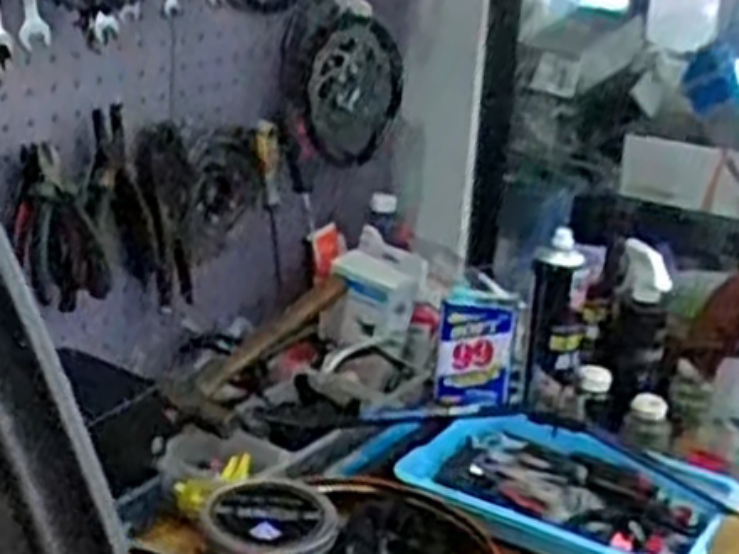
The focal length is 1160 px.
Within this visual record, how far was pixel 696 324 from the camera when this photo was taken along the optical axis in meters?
1.496

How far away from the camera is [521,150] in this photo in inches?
60.56

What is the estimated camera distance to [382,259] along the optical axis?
4.973ft

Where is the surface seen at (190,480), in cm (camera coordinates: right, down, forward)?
(-18.5, 21.1, 119.3)

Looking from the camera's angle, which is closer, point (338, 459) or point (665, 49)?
point (338, 459)

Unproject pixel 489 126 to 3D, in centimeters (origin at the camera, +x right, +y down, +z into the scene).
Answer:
(15.3, -19.1, 148.5)

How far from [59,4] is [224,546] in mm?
515

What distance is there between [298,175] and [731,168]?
1.900 feet

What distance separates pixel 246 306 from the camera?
55.31 inches

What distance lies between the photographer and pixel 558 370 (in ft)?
4.742

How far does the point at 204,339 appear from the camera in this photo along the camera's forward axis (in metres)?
1.374

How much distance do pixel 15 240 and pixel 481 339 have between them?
574 mm

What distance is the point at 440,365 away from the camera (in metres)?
1.451

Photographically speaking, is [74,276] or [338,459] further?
[338,459]

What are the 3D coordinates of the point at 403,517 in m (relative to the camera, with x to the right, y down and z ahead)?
(0.035, 0.243, 1.177)

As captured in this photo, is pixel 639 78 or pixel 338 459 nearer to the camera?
pixel 338 459

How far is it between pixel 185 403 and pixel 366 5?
20.20 inches

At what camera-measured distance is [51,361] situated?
3.769 feet

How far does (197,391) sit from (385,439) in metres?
0.216

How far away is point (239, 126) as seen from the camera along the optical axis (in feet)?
4.365

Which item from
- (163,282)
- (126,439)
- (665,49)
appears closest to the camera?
(126,439)

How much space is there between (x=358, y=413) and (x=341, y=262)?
0.234 metres

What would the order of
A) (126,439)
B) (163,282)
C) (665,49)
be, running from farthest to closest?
(665,49), (163,282), (126,439)
